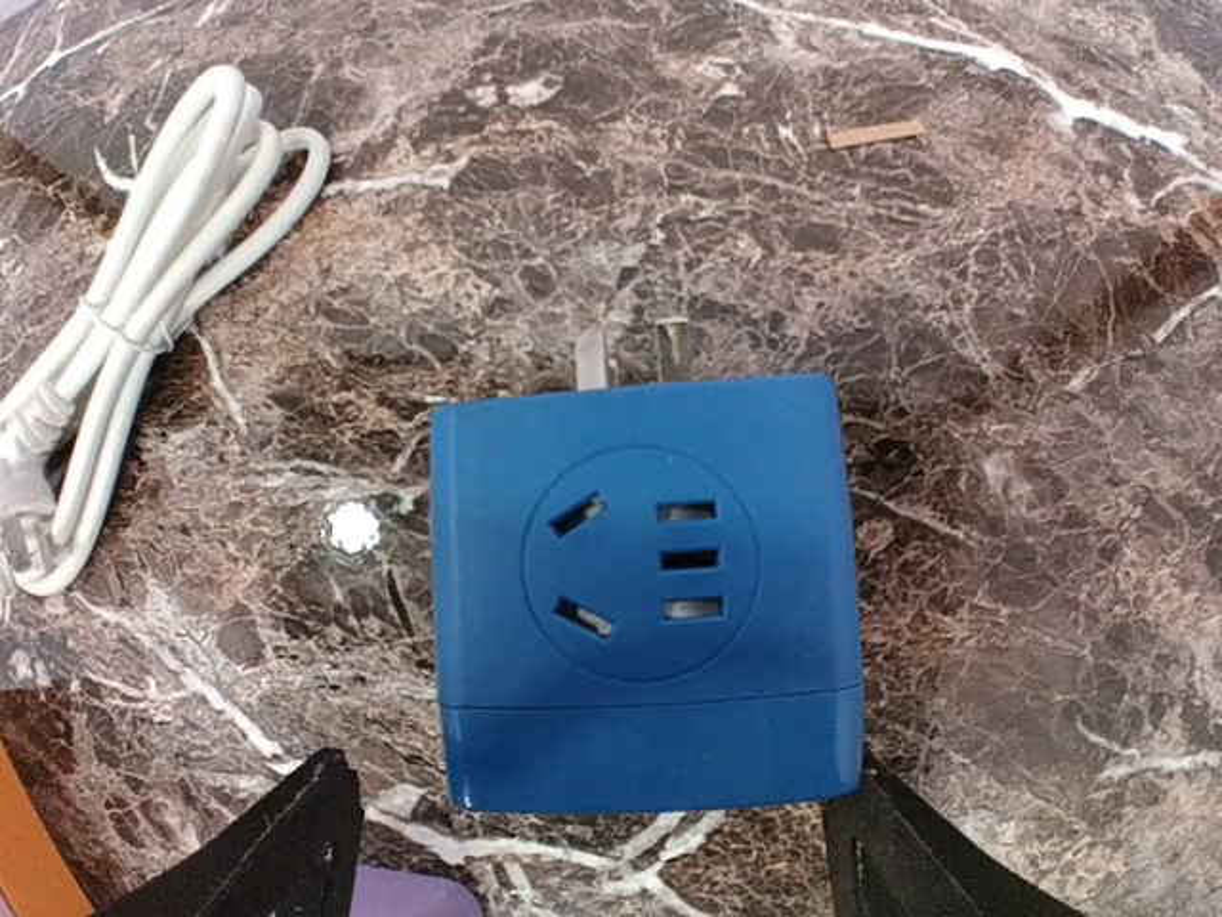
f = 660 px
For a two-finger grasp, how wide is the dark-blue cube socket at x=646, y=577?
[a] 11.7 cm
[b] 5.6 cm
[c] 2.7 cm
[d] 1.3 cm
[b]
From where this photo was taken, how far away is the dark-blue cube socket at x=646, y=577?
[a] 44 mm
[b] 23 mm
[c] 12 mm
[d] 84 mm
[d]
